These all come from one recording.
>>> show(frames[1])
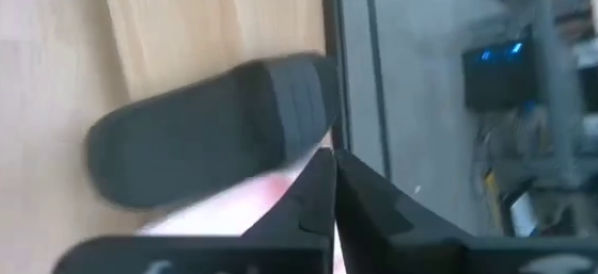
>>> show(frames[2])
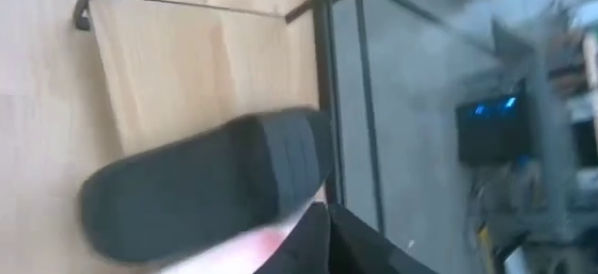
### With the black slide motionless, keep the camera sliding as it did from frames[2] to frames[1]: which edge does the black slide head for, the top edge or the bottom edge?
the top edge

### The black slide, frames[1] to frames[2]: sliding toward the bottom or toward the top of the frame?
toward the bottom

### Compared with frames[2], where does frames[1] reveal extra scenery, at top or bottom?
bottom

